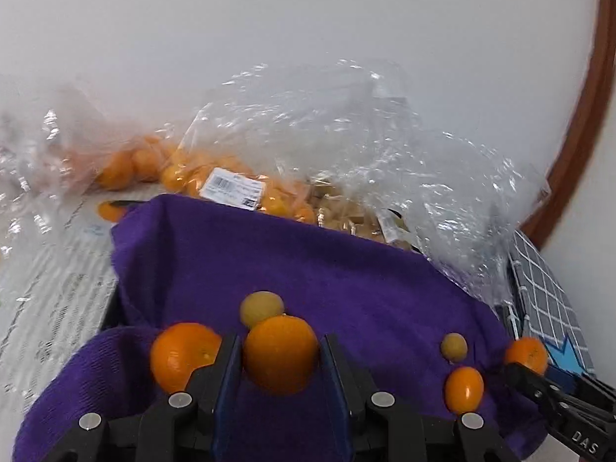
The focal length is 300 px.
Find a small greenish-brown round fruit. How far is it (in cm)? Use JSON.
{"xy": [264, 304], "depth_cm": 18.5}
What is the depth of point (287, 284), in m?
0.240
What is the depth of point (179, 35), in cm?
27.4
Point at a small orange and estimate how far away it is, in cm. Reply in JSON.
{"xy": [181, 349], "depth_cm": 13.1}
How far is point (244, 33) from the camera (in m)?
0.286
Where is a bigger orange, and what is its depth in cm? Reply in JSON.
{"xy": [280, 349], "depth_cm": 11.3}
